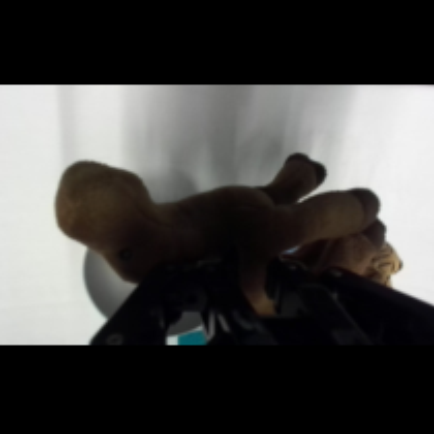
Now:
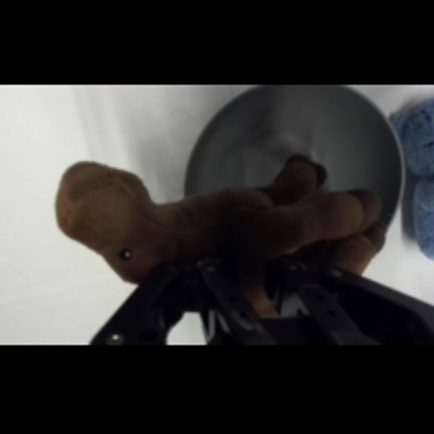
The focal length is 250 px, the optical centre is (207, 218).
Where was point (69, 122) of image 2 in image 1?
[1, 180]
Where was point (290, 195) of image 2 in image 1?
moved
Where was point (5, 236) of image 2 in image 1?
out of view
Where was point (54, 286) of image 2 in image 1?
out of view
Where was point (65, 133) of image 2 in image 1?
out of view
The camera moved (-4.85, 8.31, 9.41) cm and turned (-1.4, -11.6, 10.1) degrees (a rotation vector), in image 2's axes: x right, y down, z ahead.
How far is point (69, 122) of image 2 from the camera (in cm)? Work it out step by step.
In image 1: (1, 180)
Lens distortion: small
Without the rotation = (1, 180) rotated by (1.4, 11.6, -10.1) degrees = (71, 207)
Shift in y = 207 - 122 = 85 px
Pixels from centre = 207 - 218 = -11 px
Depth = (focal length × move down - pixels from centre × move ahead) / shift = (250 × 8.31 - (-11) × 9.41) / 85 = (2077.5 - (-103.51)) / 85 = 2181.01 / 85 = 25.7 cm
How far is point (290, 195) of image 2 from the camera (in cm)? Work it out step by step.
In image 1: it moved, so can't triangulate
Estimated depth ≈ 14.8 cm
